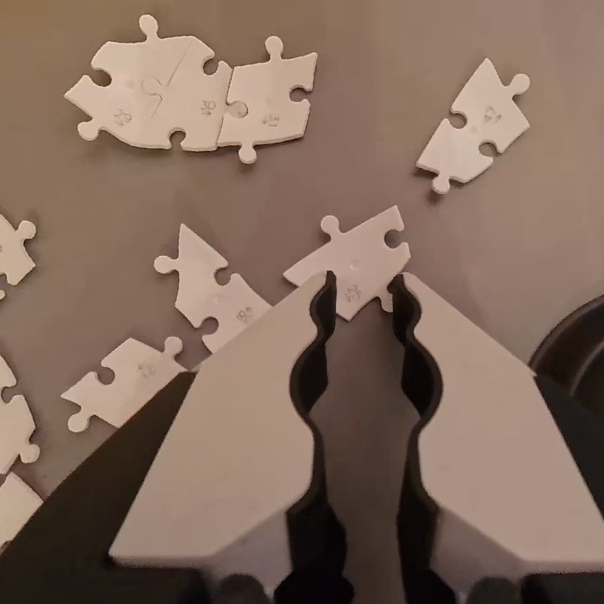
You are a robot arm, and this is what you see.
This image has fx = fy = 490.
What depth does the camera see the surface at 484,126 at? 15.2 centimeters
distance the surface at 376,283 and the surface at 295,24 9.1 centimeters
Which has more distance from the camera: the surface at 519,248 or the surface at 476,568? the surface at 519,248
what is distance of the surface at 295,24 to the camera 17.1 centimeters
How far away does the surface at 204,534 sit from the point where this was shot? 6.7 centimeters
